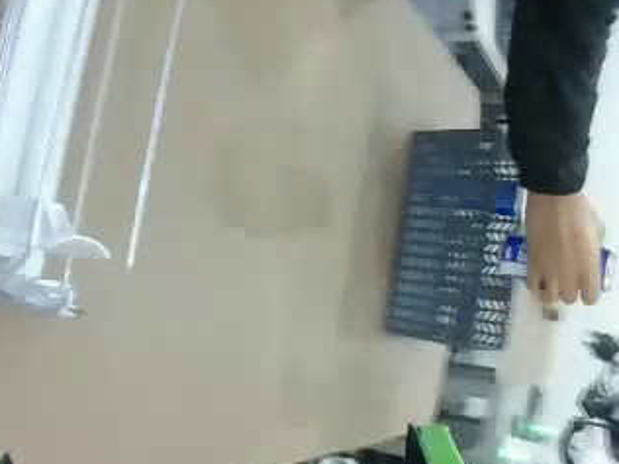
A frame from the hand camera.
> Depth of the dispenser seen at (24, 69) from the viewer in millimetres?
About 385 mm.
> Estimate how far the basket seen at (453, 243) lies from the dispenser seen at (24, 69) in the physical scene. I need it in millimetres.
About 646 mm.
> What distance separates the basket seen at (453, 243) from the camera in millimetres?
About 914 mm.
